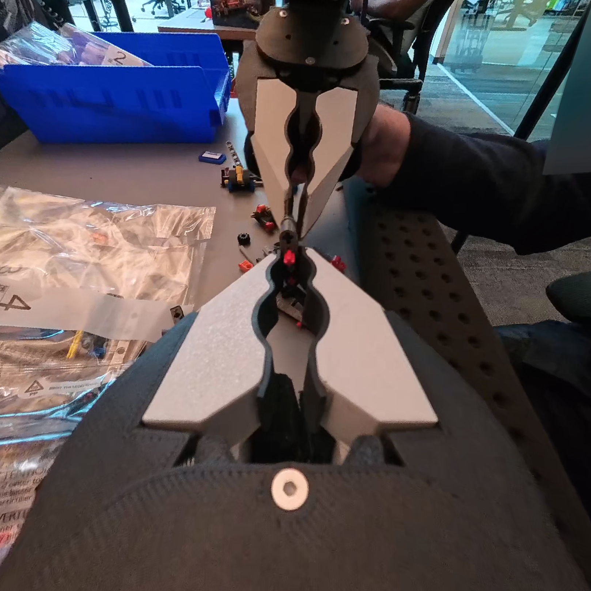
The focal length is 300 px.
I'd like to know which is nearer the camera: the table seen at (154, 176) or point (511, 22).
The table seen at (154, 176).
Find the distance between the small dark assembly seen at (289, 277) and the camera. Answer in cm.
Approximately 13.9 centimetres.
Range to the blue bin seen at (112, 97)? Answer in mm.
Approximately 391 millimetres.
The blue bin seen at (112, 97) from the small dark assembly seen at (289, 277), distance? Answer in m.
Approximately 0.442 metres.
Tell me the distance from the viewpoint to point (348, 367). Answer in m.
Approximately 0.076 metres.
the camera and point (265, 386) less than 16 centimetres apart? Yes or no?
Yes.
